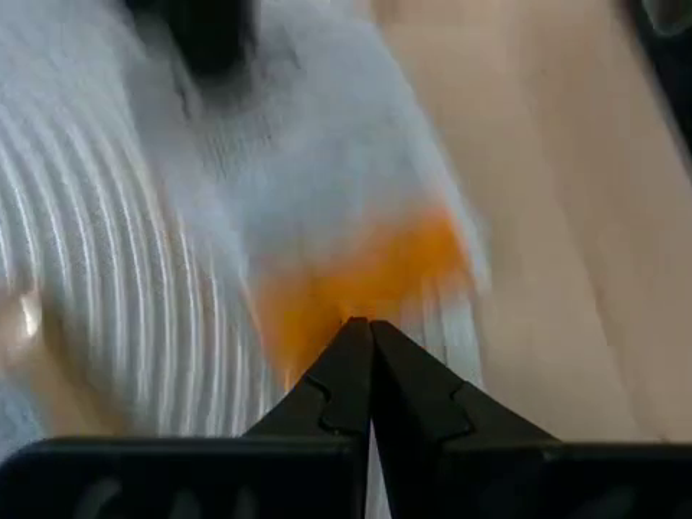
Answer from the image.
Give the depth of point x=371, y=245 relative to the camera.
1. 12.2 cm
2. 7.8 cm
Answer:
1.
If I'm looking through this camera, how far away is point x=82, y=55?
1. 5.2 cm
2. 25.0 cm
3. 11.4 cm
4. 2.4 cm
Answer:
3.
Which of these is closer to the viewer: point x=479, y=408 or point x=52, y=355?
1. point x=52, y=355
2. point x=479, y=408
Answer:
2.
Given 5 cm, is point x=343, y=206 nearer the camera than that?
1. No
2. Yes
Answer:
1.
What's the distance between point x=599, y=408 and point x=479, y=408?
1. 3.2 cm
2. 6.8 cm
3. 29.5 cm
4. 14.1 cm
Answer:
2.
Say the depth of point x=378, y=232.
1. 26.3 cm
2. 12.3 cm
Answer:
2.
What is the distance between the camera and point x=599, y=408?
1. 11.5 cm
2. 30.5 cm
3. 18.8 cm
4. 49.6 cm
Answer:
1.
